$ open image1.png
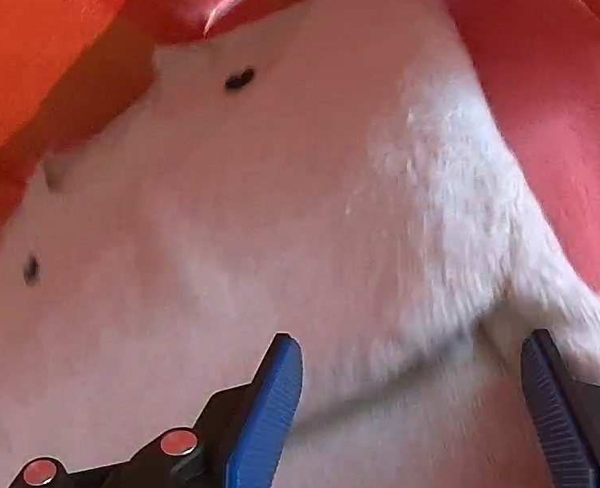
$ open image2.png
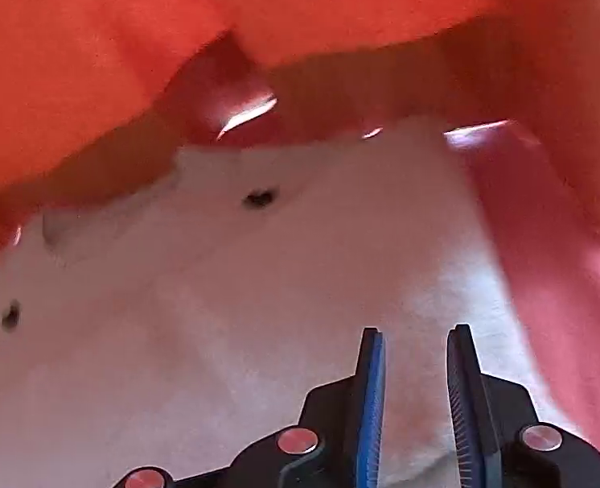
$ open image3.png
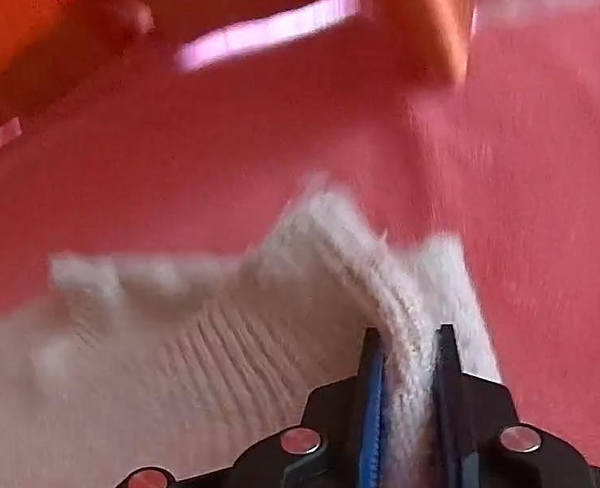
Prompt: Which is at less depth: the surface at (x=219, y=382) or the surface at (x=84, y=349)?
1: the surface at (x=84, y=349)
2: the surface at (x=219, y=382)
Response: 2

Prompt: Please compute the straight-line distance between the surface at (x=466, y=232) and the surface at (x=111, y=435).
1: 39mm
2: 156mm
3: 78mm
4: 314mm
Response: 2

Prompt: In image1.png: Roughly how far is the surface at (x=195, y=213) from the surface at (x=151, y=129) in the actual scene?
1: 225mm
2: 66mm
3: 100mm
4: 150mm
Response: 3

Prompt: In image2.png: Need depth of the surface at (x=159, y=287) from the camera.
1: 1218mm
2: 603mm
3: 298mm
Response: 3

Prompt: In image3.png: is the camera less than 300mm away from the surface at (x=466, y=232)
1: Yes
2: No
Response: 1

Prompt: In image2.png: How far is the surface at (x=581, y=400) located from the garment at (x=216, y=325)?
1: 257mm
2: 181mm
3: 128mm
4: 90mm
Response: 2

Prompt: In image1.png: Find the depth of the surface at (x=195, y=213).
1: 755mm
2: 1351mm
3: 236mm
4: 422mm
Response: 3

